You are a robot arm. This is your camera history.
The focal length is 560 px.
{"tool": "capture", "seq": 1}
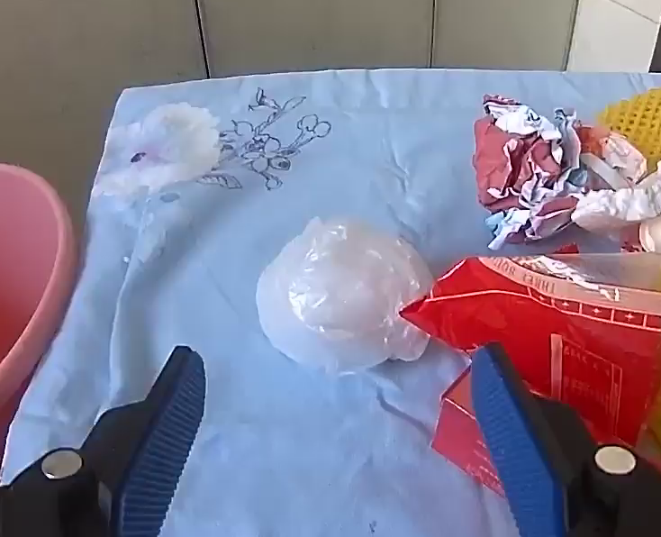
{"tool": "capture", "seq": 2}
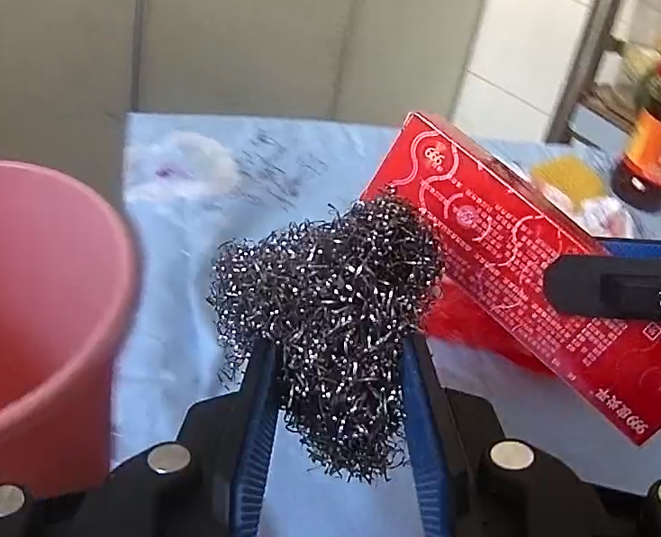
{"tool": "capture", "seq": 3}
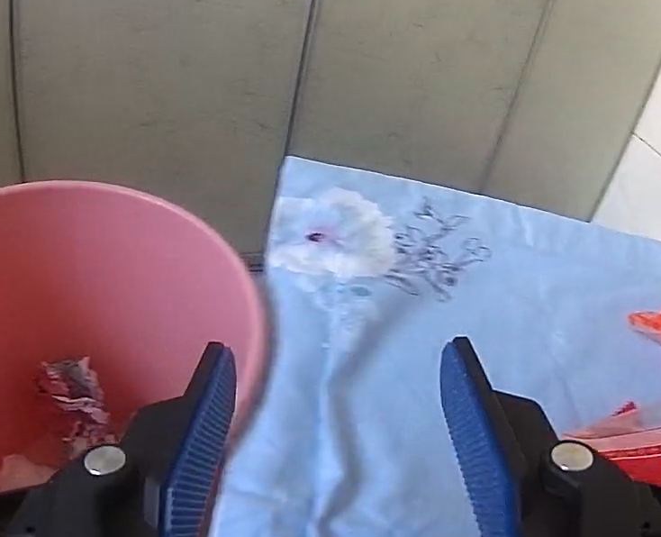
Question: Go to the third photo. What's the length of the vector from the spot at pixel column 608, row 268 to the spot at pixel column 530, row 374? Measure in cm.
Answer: 13.8

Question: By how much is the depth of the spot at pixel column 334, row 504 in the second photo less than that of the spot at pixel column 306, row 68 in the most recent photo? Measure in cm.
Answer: 53.6

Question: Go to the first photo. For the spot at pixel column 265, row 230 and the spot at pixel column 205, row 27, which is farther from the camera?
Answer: spot at pixel column 205, row 27

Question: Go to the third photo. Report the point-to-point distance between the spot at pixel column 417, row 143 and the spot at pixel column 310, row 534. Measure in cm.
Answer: 77.9

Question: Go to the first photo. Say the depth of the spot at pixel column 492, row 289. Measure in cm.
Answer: 16.8

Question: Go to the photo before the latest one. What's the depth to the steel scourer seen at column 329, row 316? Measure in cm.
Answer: 11.8

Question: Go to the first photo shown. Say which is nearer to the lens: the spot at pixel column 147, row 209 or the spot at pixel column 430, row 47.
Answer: spot at pixel column 147, row 209

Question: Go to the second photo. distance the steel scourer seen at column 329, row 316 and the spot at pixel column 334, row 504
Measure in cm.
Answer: 12.2

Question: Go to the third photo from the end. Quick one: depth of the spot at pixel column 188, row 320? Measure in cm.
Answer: 23.8

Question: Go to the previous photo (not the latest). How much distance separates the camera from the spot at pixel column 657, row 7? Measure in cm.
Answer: 50.6

